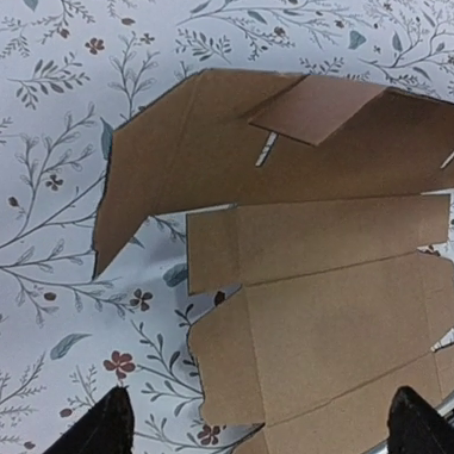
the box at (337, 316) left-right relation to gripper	right
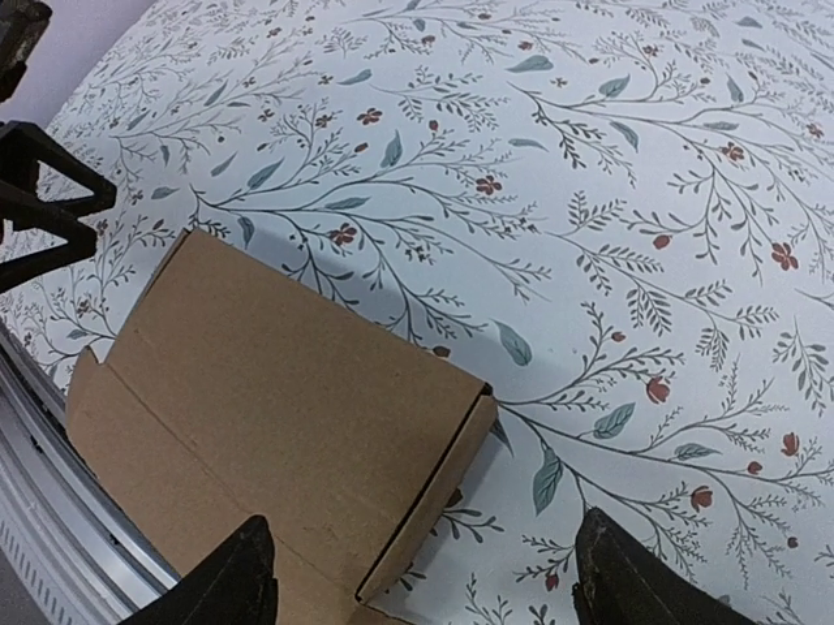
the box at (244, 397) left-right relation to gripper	left
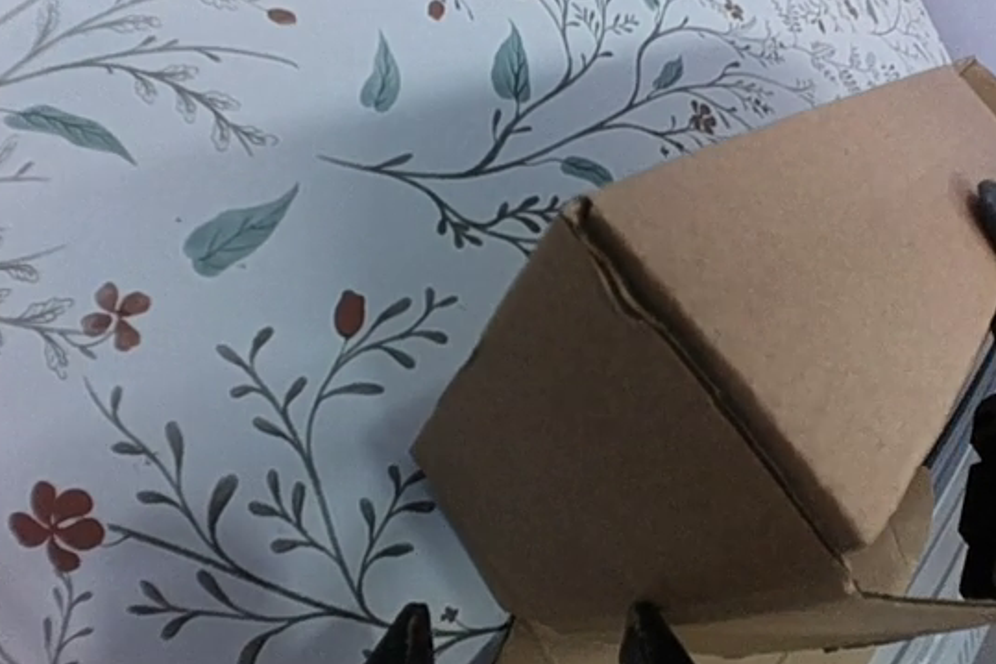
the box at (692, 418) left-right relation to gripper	right
